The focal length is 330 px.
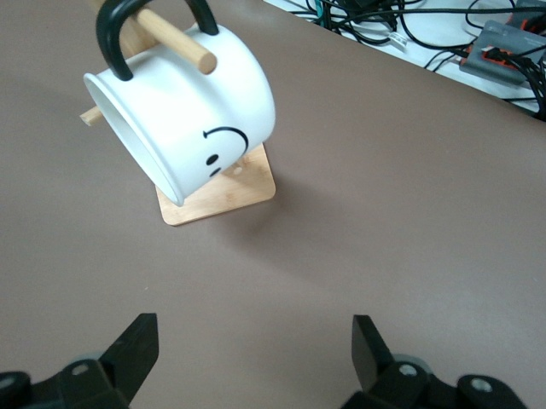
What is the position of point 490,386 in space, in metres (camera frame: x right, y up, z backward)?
(0.061, -0.051, -0.094)

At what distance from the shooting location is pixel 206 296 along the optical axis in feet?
1.456

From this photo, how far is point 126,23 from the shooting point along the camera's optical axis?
0.565 ft

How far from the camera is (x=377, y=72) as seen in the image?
50.0 cm

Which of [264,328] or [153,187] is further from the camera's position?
[153,187]

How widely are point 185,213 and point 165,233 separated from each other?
3.9cm

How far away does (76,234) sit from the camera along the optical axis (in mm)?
454

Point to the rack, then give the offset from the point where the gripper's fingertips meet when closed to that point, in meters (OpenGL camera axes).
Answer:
(223, 195), offset (-0.061, 0.080, -0.295)

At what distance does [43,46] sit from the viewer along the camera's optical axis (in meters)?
0.498

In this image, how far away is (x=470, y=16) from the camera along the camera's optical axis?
519 mm

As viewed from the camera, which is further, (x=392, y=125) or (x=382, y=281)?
(x=392, y=125)

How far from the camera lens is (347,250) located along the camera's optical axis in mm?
457

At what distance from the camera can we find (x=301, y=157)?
47.7 centimetres

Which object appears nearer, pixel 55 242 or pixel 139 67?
pixel 139 67

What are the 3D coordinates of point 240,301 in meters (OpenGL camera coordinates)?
(-0.048, -0.125, -0.443)

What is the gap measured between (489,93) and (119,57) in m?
0.543

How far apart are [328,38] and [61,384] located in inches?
21.10

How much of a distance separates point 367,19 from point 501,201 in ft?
1.126
